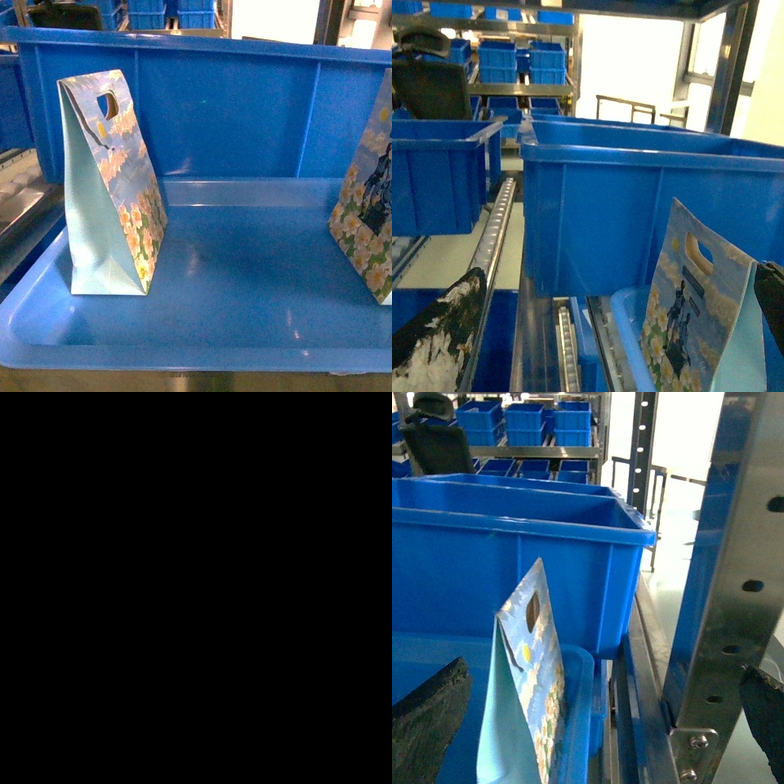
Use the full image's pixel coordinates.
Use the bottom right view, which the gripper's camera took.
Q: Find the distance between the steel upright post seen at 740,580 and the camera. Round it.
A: 20 cm.
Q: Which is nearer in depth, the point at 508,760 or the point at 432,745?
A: The point at 432,745.
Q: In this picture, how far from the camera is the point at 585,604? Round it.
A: 37 cm.
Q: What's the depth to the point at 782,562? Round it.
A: 19 cm.
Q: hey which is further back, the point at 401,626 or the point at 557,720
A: The point at 401,626.
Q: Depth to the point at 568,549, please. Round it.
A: 35 cm.
